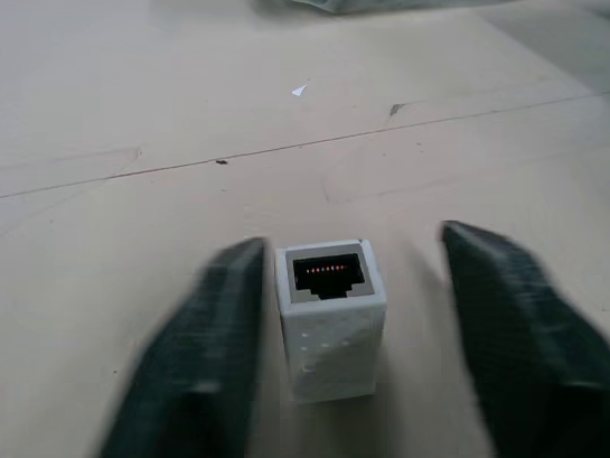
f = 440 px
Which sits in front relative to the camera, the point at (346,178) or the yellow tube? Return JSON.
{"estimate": null}
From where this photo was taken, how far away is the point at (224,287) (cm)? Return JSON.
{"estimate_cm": 8.6}
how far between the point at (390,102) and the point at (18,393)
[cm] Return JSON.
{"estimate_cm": 17.7}
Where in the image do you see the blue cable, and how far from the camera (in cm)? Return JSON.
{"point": null, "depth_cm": null}
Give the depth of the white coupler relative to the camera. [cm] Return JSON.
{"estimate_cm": 8.2}
